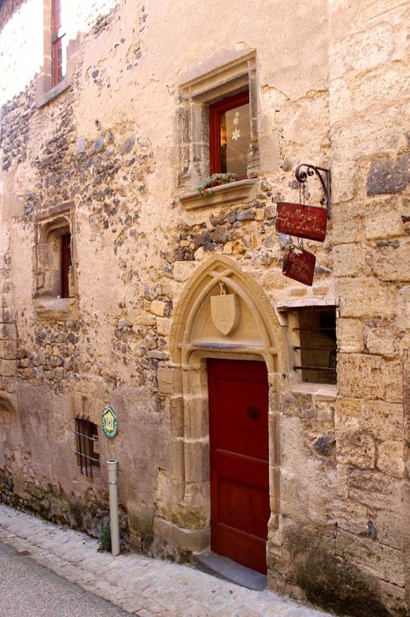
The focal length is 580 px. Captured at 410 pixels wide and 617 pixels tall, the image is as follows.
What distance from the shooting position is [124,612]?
14.9 ft

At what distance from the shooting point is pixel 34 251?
7.52m

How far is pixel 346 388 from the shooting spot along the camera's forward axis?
3.88m

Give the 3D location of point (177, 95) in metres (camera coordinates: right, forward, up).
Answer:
(-0.25, 5.25, 1.91)

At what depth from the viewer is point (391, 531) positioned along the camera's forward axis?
3645 mm

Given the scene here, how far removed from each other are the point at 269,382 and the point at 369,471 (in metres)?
1.03

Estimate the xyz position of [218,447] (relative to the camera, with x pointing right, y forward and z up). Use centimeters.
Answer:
(12, 526, -125)

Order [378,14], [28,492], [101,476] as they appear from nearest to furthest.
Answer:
[378,14] → [101,476] → [28,492]

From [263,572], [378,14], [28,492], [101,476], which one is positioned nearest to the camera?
[378,14]

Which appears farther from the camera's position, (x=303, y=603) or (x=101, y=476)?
(x=101, y=476)

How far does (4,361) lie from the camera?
26.3 ft

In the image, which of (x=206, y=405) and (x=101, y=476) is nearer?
(x=206, y=405)

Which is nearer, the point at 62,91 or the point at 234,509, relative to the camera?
the point at 234,509

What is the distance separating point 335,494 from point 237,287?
172 cm

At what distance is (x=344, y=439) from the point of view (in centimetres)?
389

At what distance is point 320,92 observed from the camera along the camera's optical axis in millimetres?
4031

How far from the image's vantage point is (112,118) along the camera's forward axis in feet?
19.9

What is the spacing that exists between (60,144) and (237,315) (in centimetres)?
352

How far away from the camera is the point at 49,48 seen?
7398 millimetres

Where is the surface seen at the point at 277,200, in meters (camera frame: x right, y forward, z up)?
(0.54, 4.36, 0.81)

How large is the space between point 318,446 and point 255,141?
235 cm

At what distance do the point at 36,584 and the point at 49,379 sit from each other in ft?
8.86

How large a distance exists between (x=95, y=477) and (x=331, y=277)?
3.86 metres
